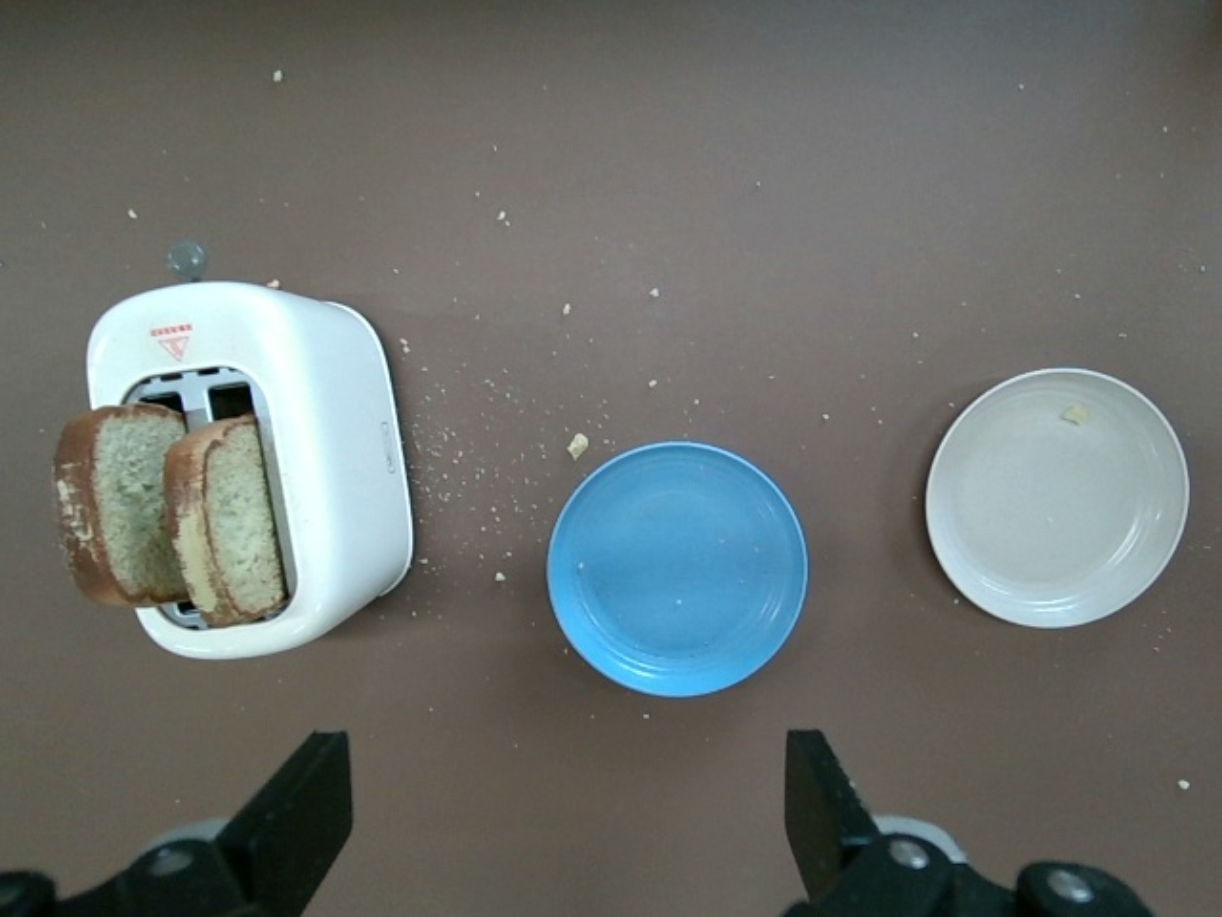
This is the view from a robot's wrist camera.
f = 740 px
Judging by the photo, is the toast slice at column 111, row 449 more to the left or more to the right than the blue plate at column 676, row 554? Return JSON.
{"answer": "left"}

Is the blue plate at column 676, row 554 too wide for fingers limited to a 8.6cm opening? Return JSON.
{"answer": true}

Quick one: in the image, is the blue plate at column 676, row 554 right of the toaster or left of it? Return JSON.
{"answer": "right"}

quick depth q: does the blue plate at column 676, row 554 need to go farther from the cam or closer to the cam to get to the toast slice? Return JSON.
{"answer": "closer"}

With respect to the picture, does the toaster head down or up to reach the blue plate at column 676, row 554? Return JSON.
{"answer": "down"}

